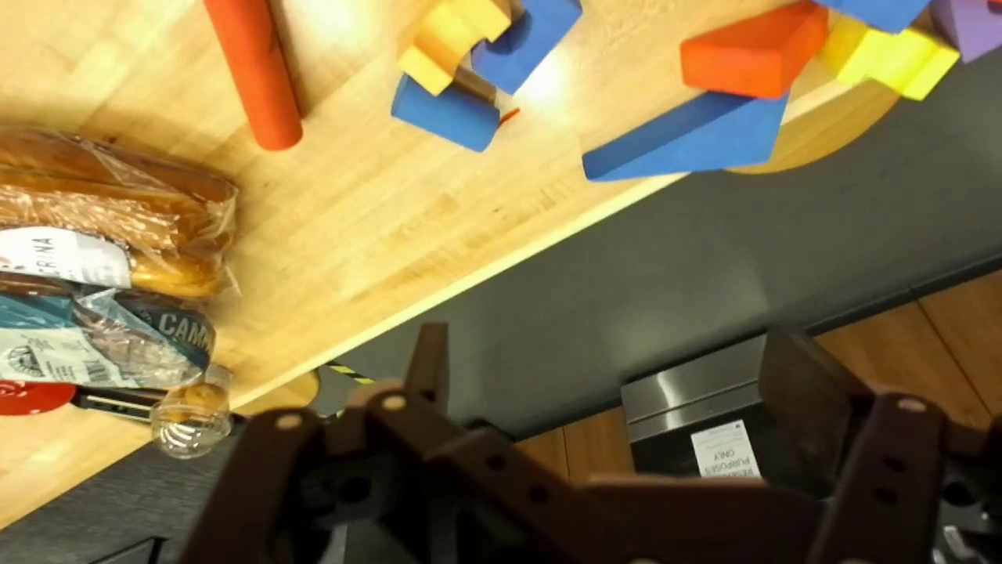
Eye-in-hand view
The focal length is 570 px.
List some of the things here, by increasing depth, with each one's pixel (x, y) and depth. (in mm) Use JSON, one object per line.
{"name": "orange cylinder", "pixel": [245, 30], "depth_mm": 377}
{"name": "yellow wooden block", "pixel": [431, 52], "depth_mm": 390}
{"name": "red wooden block", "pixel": [758, 56], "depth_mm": 393}
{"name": "blue wooden block", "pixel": [507, 63], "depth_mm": 393}
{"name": "yellow wooden block", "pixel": [910, 62], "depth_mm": 413}
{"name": "packaged bread", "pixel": [74, 208], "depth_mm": 425}
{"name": "blue wooden block", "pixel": [455, 115], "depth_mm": 426}
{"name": "blue wooden block", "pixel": [713, 131], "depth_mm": 444}
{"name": "packaged bread", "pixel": [51, 330], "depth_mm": 484}

